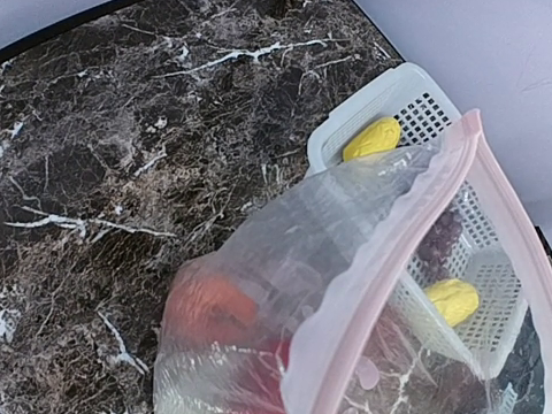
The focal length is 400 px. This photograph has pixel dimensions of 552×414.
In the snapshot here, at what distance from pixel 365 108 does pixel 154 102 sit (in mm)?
236

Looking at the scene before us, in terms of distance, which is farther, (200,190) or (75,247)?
(200,190)

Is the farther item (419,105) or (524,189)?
(524,189)

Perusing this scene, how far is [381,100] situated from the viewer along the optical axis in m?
0.468

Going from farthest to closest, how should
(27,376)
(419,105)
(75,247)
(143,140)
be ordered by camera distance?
(419,105)
(143,140)
(75,247)
(27,376)

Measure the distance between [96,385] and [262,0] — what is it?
1.798ft

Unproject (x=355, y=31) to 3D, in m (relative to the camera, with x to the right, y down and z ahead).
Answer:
(0.132, -0.299, 0.618)

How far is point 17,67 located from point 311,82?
1.239 ft

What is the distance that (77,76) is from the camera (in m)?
0.385

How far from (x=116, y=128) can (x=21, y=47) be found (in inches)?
6.42

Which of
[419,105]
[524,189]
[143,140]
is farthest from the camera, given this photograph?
[524,189]

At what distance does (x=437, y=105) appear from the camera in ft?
1.617

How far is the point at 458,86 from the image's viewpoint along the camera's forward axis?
0.671 metres

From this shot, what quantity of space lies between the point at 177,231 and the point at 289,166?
159 millimetres

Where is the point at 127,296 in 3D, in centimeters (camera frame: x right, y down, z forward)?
(-14.0, 8.2, 34.5)

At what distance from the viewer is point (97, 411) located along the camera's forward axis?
0.975 ft

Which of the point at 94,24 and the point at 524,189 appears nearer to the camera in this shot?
the point at 94,24

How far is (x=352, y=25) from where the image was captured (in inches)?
24.40

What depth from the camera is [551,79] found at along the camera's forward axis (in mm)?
535

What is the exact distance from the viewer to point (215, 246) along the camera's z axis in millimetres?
398

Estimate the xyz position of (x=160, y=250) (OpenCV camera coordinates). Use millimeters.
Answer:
(-113, 41, 373)

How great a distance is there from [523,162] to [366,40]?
37.9cm

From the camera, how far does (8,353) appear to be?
0.279 metres
